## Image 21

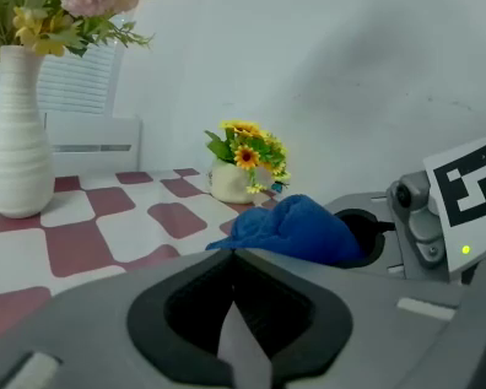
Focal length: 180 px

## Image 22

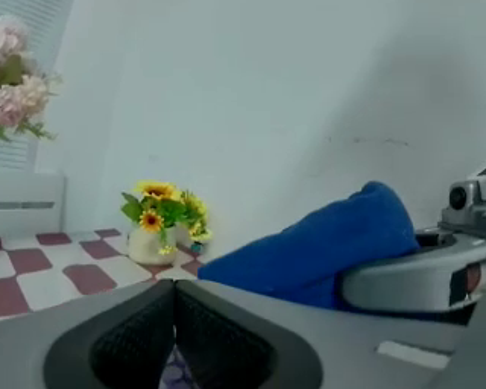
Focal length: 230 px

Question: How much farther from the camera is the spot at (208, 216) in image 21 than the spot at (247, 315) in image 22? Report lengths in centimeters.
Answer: 21.9

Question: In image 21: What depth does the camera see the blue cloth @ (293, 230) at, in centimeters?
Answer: 12.5

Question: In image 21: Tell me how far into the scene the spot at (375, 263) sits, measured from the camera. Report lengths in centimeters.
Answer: 11.9

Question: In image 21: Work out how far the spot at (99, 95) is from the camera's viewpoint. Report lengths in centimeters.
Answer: 47.2

